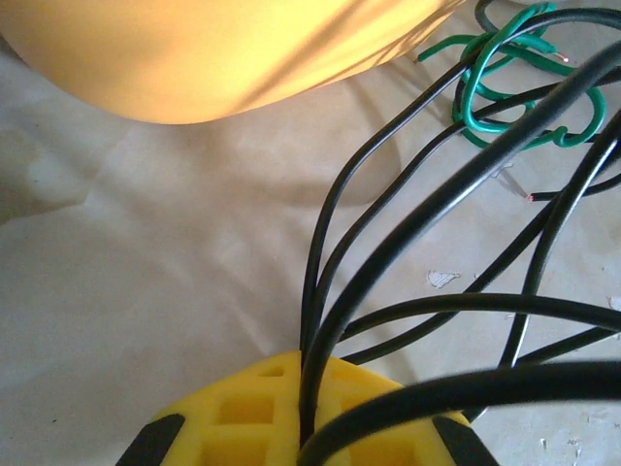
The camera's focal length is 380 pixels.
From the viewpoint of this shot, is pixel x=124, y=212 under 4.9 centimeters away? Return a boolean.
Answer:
False
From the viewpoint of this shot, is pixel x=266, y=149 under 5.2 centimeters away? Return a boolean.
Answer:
False
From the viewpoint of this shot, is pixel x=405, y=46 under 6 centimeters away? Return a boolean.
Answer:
False
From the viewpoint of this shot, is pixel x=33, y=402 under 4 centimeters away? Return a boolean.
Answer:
False
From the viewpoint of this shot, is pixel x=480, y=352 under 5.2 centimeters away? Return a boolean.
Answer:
False
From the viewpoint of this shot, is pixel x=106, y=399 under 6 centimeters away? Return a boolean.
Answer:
False
